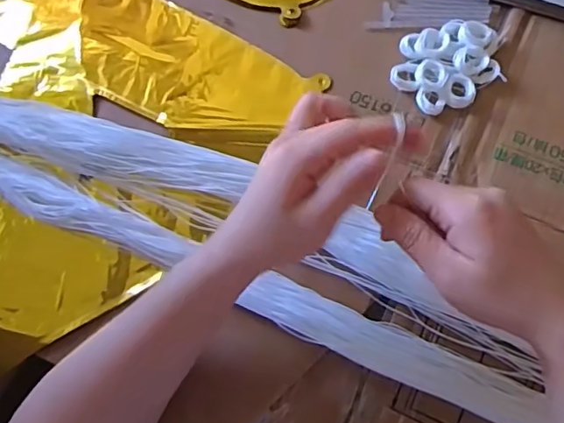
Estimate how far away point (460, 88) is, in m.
0.446
